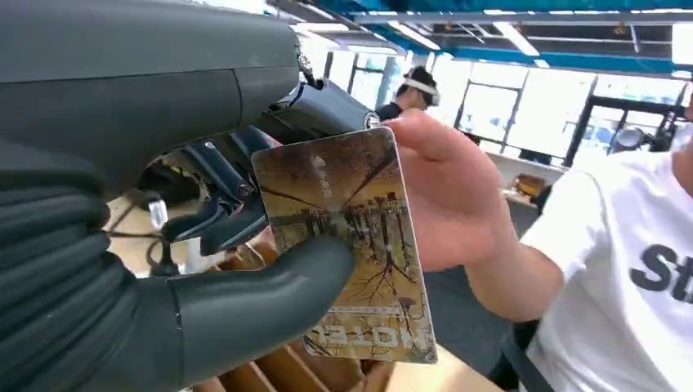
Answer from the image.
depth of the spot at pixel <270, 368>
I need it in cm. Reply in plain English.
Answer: The spot at pixel <270, 368> lies at roughly 28.0 cm from the camera.
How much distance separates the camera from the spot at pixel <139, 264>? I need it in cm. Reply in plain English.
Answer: The spot at pixel <139, 264> has a depth from the camera of 53.5 cm.
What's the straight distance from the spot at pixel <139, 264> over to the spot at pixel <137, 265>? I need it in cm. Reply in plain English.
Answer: The spot at pixel <139, 264> and the spot at pixel <137, 265> are 0.5 cm apart.
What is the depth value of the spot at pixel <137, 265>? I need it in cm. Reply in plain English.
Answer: The spot at pixel <137, 265> appears at a camera distance of 53.0 cm.
